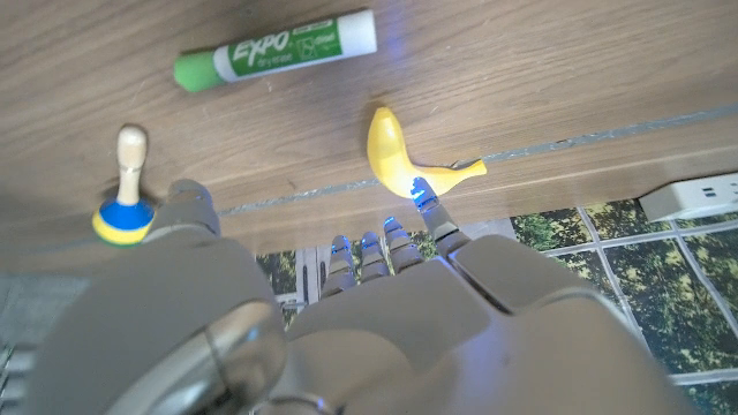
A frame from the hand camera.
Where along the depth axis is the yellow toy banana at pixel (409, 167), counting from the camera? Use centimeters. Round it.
26 cm.
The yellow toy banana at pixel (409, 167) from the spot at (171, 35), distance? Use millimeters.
196 mm.
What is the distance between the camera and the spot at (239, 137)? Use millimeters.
229 mm.
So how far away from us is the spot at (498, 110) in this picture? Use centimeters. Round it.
23 cm.
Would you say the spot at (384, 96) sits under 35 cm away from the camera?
Yes.
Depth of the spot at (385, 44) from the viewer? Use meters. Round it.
0.16 m.
